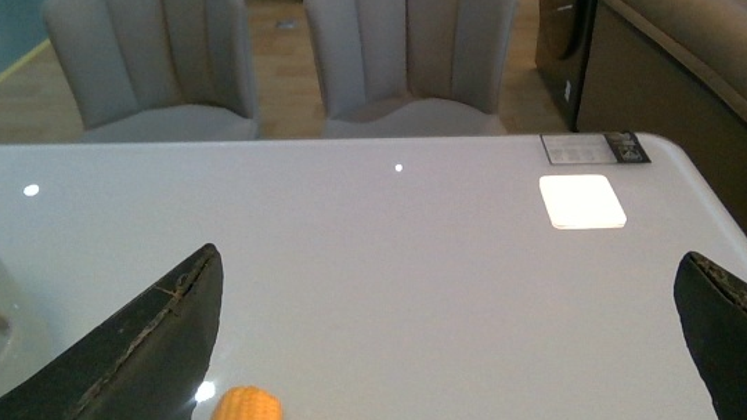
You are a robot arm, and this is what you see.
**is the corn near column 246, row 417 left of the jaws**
Yes

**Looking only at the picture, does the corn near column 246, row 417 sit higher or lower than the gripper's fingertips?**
Lower

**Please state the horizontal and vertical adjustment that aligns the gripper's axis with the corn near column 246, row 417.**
11.8 cm left, 28.9 cm down

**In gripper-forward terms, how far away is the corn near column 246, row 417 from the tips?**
Roughly 16.0 cm

